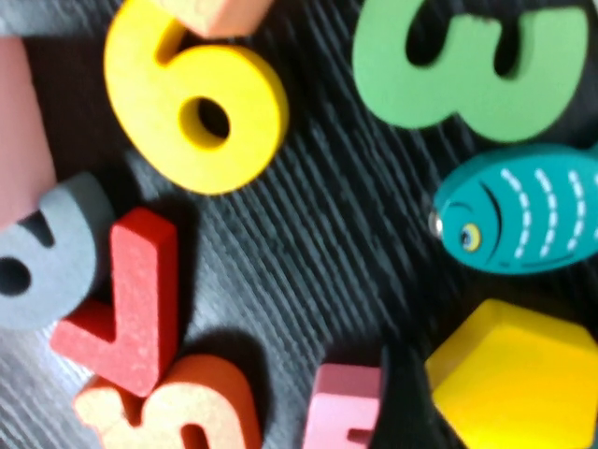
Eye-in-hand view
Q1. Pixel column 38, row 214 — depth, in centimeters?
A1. 11

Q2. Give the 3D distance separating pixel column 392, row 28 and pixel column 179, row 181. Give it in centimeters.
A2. 4

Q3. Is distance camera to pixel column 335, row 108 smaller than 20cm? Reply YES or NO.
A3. YES.

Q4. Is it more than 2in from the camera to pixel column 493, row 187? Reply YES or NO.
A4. YES.

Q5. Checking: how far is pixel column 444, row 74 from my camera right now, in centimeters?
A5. 9

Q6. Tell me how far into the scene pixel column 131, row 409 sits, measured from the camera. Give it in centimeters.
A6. 12

